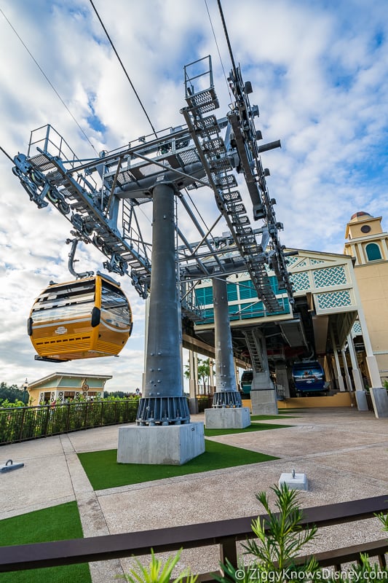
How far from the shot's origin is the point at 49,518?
438 centimetres

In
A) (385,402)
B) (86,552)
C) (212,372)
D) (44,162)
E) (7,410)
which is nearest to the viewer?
(86,552)

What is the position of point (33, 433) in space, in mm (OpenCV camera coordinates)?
(-6610, 5844, 12648)

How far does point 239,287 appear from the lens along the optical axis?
2539cm

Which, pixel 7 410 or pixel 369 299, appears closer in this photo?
pixel 7 410

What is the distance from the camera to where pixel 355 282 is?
885 inches

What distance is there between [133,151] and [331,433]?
12.2 m

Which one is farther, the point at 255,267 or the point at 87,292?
the point at 255,267

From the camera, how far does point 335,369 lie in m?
45.7

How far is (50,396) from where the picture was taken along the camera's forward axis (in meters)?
35.6

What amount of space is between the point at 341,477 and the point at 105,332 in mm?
6862

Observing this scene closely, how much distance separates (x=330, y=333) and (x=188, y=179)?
29292mm

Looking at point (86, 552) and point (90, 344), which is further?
point (90, 344)

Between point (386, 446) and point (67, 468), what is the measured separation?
8.61m

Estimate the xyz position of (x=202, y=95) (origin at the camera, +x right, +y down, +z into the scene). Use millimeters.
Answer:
(201, -4504, 7035)

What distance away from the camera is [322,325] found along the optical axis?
27141mm

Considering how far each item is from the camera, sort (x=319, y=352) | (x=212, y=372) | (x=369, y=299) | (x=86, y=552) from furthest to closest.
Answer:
(x=212, y=372) > (x=319, y=352) > (x=369, y=299) > (x=86, y=552)

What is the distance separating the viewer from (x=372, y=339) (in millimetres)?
34438

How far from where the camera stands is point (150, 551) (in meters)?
1.30

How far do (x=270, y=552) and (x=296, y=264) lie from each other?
2436 cm

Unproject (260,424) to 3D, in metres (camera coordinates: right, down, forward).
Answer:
(3.54, 7.02, 16.20)

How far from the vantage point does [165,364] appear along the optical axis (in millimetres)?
8273

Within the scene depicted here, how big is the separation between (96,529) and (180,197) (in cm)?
959
